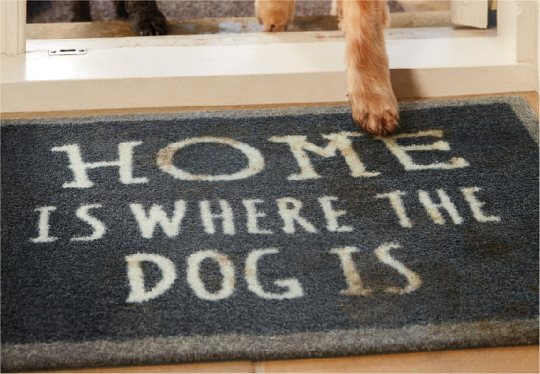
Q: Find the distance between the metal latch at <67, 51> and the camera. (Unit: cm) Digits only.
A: 162
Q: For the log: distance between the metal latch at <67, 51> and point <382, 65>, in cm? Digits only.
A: 47
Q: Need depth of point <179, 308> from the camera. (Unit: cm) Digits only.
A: 117
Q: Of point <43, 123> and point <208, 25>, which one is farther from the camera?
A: point <208, 25>
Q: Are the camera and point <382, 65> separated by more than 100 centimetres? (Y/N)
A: Y
